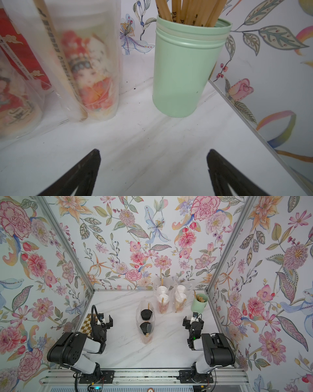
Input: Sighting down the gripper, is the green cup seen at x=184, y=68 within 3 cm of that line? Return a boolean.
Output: false
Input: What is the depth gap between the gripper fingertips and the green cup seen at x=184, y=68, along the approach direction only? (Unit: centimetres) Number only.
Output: 10.2
